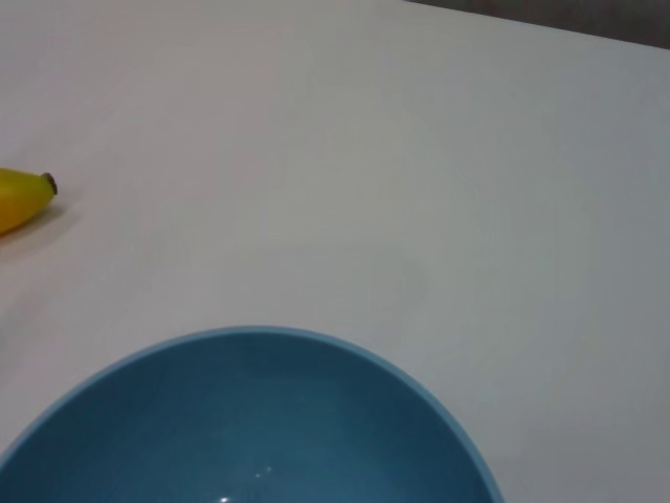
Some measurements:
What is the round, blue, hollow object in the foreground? The object is a bowl.
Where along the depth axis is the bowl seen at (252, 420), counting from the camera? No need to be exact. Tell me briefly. 9 inches.
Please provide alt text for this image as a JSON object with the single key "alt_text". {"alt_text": "A blue bowl on a pale surface, with the end of a yellow-green fruit resembling a banana at the left edge."}
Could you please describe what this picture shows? The picture shows a pale, mostly empty surface with part of a blue bowl in the foreground and the tip of what appears to be a banana at the left edge.
